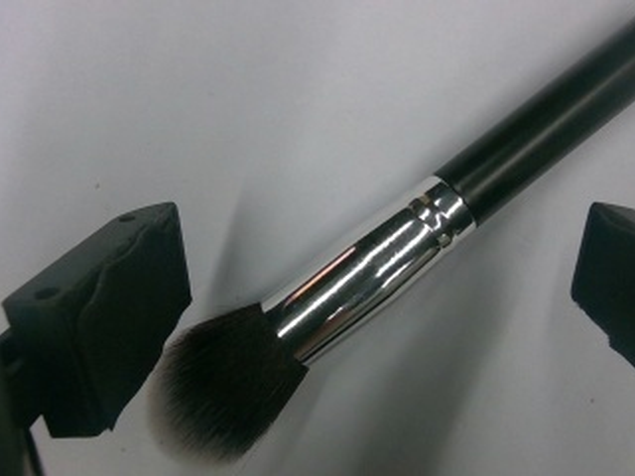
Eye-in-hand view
<question>Estimate the physical length of the shiny metal ferrule from the picture.
Options: 2.0 inches | 1.0 inches | 1.4 inches | 0.7 inches</question>
<answer>2.0 inches</answer>
<question>What does the shiny metal ferrule measure across?
Options: 2.8 inches | 1.3 inches | 0.6 inches</question>
<answer>0.6 inches</answer>
